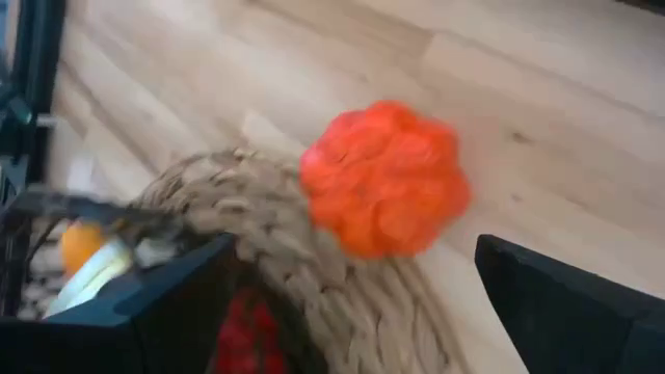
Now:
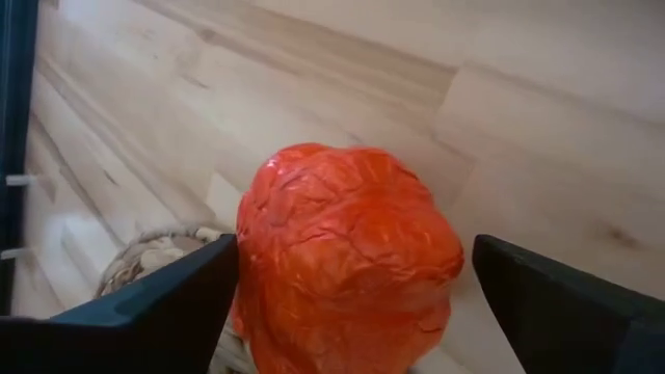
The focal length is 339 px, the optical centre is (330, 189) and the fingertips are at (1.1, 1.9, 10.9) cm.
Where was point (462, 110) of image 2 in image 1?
[438, 62]
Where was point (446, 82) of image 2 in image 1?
[425, 41]
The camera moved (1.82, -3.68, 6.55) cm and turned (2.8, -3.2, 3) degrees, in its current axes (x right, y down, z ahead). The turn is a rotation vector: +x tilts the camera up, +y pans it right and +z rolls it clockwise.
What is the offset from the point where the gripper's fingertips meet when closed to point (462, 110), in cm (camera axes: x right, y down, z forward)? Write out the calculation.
Match in image 1: (438, 62)
Lens distortion: small
Corrected for the turn = (438, 62) rotated by (-2.8, 3.2, -3) degrees = (451, 72)
Parallax in y = 72 - 110 = -38 px
Pixels from centre = 72 - 189 = -117 px
Depth = (focal length * move down - pixels from centre * move ahead) / parallax = (339 * (-3.68) - (-117) * 6.55) / (-38) = (-1247.52 - (-766.35)) / (-38) = -481.17 / (-38) = 12.7 cm
Right of the camera = (x - centre x) * depth / focal length = (462 - 330) * 12.7 / 339 = 4.9 cm
Down from the camera = (y - centre y) * depth / focal length = (110 - 189) * 12.7 / 339 = -3.0 cm
From the fingertips = (right, down, depth) - fingertips = (4.9, -3.0, 12.7) - (1.1, 1.9, 10.9) = (3.8, -4.9, 1.8) cm
Between the fingers? no
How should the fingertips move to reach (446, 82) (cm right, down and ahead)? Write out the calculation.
Match in image 1: (425, 41)
Lens distortion: small
Corrected for the turn = (425, 41) rotated by (-2.8, 3.2, -3) degrees = (436, 53)
Parallax in y = 53 - 82 = -29 px
Pixels from centre = 53 - 189 = -136 px
Depth = (focal length * move down - pixels from centre * move ahead) / parallax = (339 * (-3.68) - (-136) * 6.55) / (-29) = (-1247.52 - (-890.8)) / (-29) = -356.72 / (-29) = 12.3 cm
Right of the camera = (x - centre x) * depth / focal length = (446 - 330) * 12.3 / 339 = 4.2 cm
Down from the camera = (y - centre y) * depth / focal length = (82 - 189) * 12.3 / 339 = -3.9 cm
From the fingertips = (right, down, depth) - fingertips = (4.2, -3.9, 12.3) - (1.1, 1.9, 10.9) = (3.1, -5.8, 1.4) cm
Between the fingers? no
